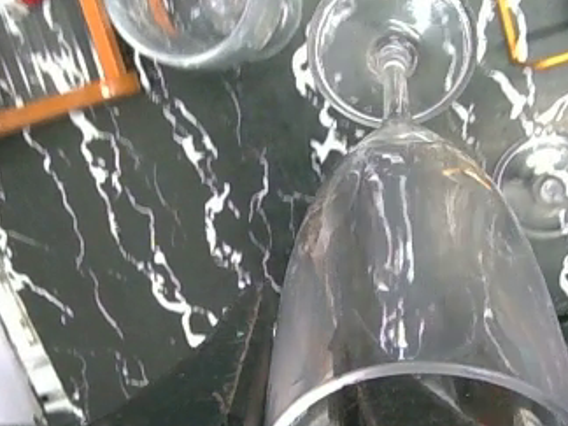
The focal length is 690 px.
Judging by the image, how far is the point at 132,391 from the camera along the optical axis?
1.658 feet

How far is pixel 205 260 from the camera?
1.551ft

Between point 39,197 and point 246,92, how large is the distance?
0.528 feet

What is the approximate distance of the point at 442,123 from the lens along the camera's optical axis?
1.415 feet

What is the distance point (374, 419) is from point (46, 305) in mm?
454

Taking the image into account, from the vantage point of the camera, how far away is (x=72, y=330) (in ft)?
1.63

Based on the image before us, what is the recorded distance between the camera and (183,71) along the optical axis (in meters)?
0.44

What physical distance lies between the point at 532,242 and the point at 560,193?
1.44 inches

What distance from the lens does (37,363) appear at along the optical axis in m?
0.52

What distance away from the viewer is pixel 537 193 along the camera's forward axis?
436mm

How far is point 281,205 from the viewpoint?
45.7 cm

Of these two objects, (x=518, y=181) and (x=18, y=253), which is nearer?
(x=518, y=181)

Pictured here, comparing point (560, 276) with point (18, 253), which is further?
point (18, 253)

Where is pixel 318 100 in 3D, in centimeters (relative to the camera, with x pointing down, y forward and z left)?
(-7.1, 43.7, -2.2)

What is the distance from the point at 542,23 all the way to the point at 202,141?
0.22 metres

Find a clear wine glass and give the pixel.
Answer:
(412, 251)

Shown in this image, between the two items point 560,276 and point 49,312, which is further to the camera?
point 49,312

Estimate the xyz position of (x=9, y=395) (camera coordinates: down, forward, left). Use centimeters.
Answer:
(14.0, 53.1, 21.0)
